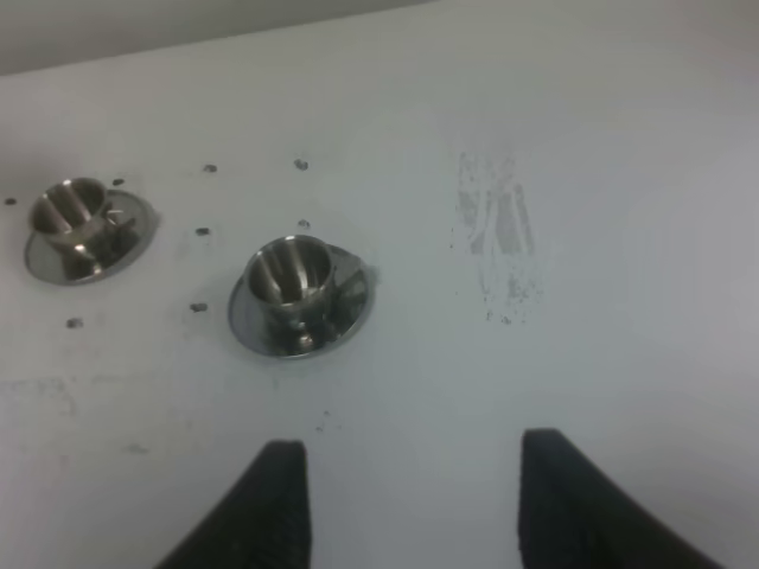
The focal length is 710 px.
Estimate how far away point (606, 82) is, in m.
0.57
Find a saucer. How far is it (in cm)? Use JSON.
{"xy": [269, 340], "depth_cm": 44.8}
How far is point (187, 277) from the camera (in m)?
0.51
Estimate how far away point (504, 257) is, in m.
0.47
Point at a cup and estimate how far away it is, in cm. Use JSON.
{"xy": [288, 277], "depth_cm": 46.0}
